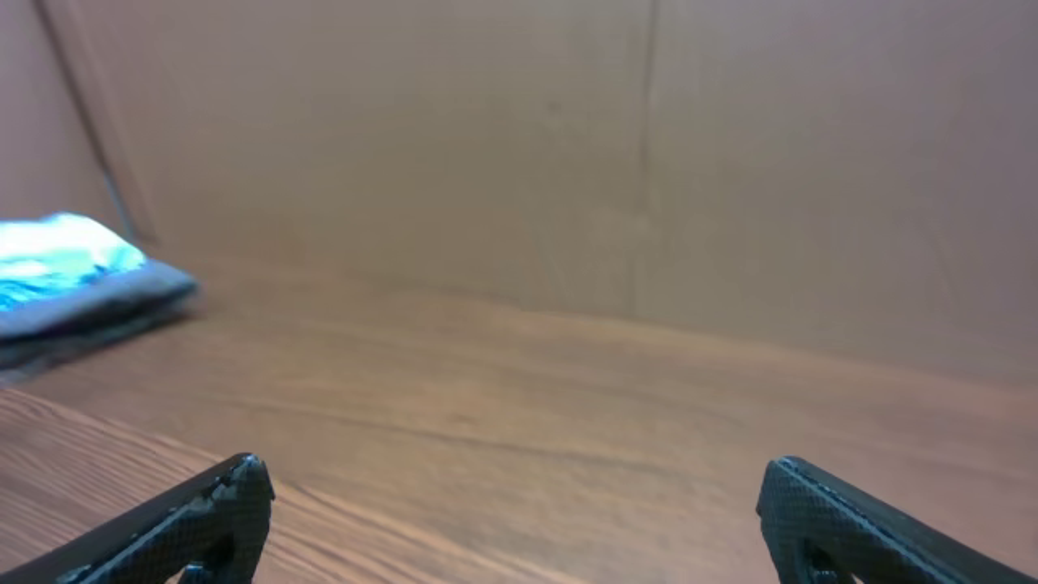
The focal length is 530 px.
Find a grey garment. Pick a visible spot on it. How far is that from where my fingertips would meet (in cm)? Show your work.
Where the fingertips would meet: at (513, 483), depth ≈ 9.5 cm
Grey garment: at (55, 330), depth ≈ 51.1 cm
Ahead = object depth − fingertip depth = 51.1 − 9.5 = 41.6 cm
Right of the fingertips ≈ -44.9 cm
Down from the fingertips ≈ 0.5 cm
Total distance = √(ahead² + right² + down²) = √(41.6² + (-44.9)² + 0.5²) = 61.2 cm
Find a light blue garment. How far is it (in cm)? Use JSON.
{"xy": [62, 250], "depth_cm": 57.9}
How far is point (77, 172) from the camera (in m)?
0.88
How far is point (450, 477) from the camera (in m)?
0.39
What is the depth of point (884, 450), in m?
0.41
